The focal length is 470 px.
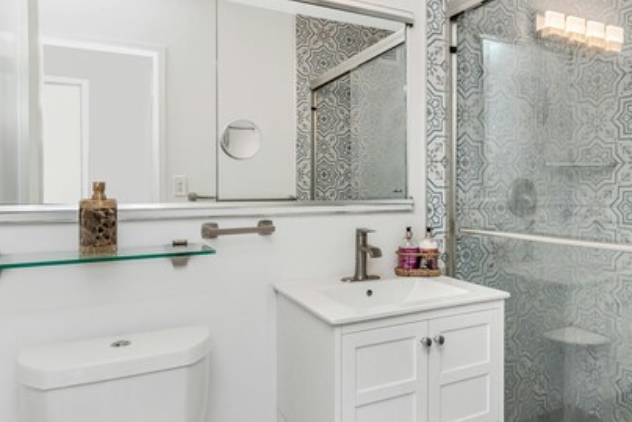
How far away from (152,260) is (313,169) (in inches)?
23.1

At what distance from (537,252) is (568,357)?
33 cm

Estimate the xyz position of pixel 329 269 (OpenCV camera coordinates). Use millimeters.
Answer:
(52, 205, 1651)

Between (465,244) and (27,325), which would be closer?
(27,325)

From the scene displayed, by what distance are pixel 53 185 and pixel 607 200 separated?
152cm

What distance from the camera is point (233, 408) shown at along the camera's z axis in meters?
1.52

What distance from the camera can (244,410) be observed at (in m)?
1.54

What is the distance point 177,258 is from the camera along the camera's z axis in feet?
4.70

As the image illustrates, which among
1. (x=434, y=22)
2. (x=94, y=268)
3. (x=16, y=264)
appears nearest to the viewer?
(x=16, y=264)

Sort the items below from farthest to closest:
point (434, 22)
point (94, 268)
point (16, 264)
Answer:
1. point (434, 22)
2. point (94, 268)
3. point (16, 264)

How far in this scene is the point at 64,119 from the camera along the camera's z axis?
1300 millimetres

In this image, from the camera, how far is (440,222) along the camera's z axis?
1839 millimetres

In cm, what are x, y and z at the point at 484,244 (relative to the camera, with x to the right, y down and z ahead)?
(63, 12, 171)

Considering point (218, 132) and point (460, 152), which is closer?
point (218, 132)

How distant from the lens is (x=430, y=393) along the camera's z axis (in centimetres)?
129

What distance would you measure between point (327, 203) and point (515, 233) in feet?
2.16

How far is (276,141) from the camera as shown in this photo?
1.55 m

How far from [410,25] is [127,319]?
1410mm

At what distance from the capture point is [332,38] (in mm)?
1623

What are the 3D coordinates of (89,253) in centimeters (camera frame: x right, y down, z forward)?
(-57, 11, 123)

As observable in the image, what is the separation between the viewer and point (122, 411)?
46.1 inches

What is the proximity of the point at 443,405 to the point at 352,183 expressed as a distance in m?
0.79
